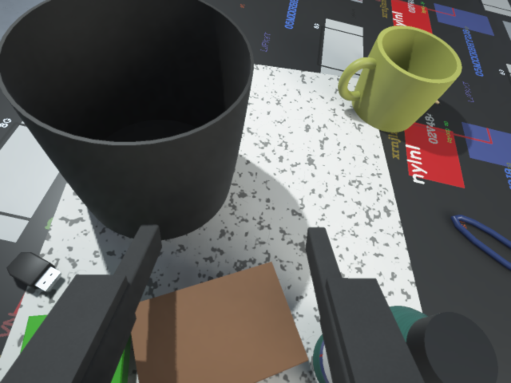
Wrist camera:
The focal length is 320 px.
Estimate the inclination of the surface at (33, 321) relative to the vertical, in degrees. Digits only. 90
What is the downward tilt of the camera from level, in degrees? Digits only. 59
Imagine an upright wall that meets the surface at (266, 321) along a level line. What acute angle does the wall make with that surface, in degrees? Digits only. 90
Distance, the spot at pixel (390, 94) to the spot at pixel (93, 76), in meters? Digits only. 0.261
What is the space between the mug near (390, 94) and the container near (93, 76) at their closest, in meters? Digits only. 0.129
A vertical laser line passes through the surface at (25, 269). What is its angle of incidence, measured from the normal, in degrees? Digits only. 0
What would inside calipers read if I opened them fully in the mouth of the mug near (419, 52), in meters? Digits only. 0.075
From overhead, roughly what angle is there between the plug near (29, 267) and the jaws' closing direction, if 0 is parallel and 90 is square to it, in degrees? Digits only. 24
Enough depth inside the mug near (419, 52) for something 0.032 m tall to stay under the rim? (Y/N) Y
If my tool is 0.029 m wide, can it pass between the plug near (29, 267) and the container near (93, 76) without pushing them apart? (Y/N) Y
